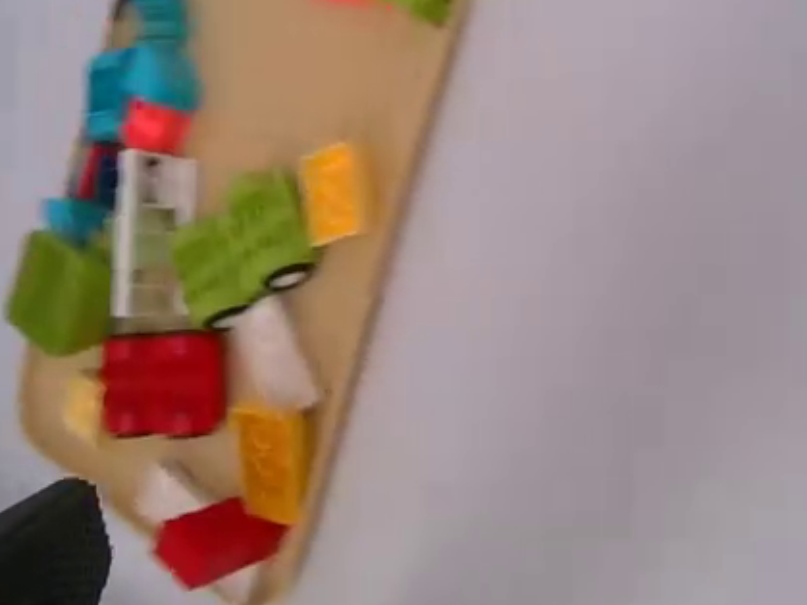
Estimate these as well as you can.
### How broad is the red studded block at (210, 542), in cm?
3.5 cm

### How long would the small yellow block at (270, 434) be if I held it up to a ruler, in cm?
6.0 cm

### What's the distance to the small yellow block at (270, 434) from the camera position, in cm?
38.6 cm

